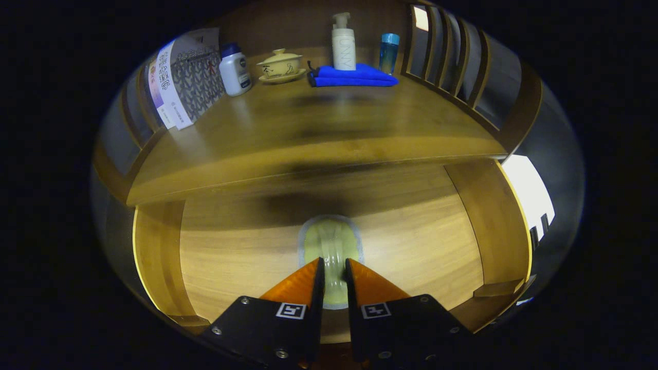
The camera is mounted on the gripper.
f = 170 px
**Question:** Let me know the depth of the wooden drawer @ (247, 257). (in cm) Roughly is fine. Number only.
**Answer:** 18

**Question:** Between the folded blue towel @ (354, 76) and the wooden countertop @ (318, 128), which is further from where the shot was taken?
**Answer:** folded blue towel

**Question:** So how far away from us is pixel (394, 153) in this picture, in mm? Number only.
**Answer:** 126

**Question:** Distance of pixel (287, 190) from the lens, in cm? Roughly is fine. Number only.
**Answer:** 23

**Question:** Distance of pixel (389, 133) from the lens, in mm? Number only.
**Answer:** 140

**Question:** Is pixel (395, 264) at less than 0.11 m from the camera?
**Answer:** no

